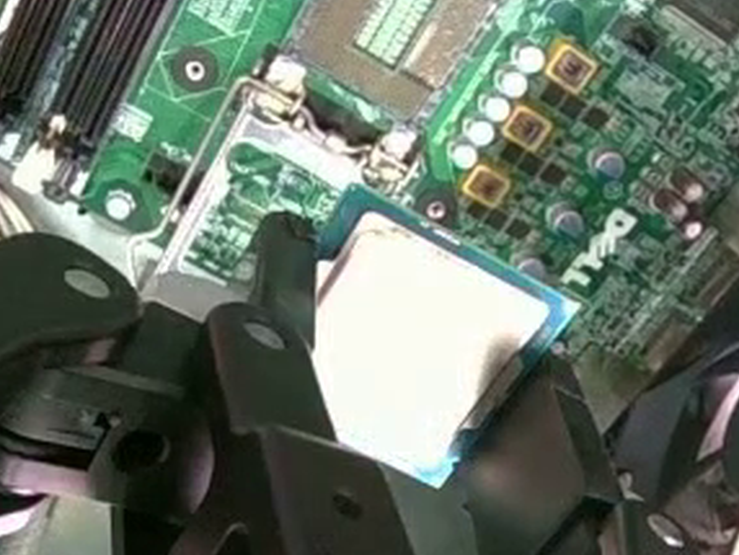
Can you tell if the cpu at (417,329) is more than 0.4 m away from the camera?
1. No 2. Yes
1
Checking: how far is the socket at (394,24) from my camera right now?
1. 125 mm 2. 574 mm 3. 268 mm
3
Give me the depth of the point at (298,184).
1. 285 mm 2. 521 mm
1
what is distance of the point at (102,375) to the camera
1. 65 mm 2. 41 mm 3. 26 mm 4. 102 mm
4
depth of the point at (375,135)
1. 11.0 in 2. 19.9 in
1
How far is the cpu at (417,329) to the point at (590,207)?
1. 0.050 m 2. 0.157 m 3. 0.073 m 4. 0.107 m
2
